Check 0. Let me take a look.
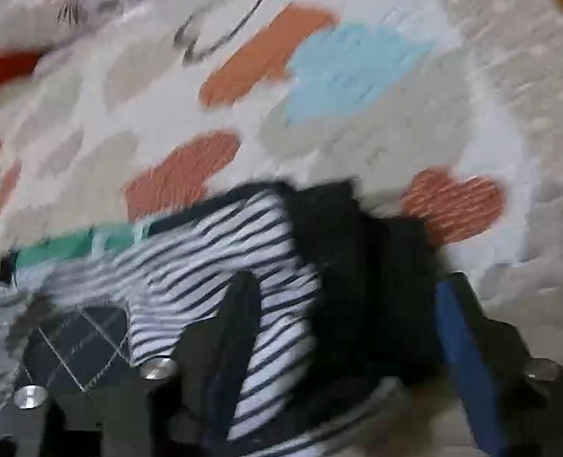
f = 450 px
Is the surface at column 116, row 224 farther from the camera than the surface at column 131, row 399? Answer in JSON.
{"estimate": true}

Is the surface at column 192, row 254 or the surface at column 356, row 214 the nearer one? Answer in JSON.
{"estimate": "surface at column 356, row 214"}

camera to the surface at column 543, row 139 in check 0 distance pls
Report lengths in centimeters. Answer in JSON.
{"estimate_cm": 17.2}

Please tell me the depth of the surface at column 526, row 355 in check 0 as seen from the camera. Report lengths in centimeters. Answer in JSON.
{"estimate_cm": 7.7}

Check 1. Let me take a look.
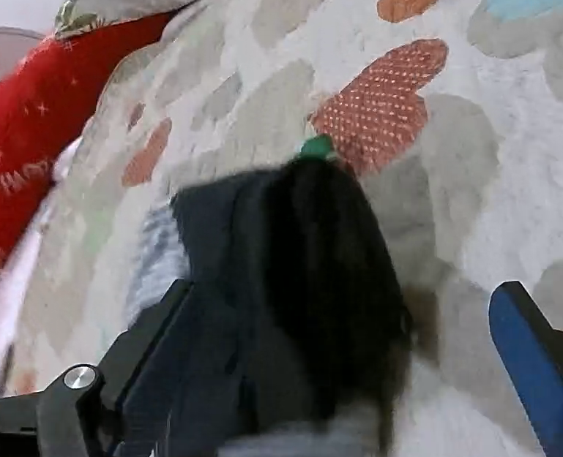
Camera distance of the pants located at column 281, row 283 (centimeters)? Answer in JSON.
{"estimate_cm": 15.4}

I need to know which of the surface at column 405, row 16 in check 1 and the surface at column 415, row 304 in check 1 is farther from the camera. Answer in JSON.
{"estimate": "surface at column 405, row 16 in check 1"}

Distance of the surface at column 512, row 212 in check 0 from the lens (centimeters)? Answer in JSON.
{"estimate_cm": 16.1}

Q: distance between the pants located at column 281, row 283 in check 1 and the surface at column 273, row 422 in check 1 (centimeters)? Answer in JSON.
{"estimate_cm": 5.2}

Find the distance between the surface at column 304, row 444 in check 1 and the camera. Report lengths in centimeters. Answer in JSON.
{"estimate_cm": 14.6}

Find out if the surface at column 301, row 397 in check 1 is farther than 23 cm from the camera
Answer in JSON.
{"estimate": false}

